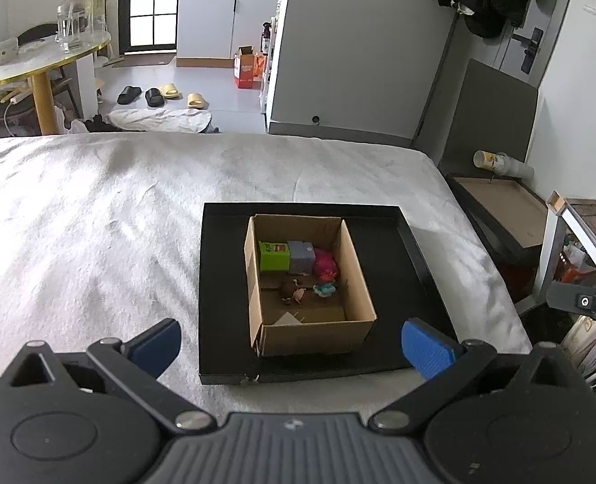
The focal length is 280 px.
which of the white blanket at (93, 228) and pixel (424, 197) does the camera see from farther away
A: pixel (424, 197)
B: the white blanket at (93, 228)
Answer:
A: pixel (424, 197)
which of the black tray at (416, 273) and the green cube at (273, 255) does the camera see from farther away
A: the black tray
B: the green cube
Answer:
A: the black tray
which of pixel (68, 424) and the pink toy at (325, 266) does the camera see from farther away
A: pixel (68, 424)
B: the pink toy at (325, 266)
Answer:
B: the pink toy at (325, 266)
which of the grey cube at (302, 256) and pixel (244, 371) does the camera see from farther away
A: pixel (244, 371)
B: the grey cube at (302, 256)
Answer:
B: the grey cube at (302, 256)
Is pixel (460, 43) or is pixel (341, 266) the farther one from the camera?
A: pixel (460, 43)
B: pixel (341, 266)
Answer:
A: pixel (460, 43)
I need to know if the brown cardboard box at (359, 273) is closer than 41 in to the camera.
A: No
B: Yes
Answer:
B: Yes
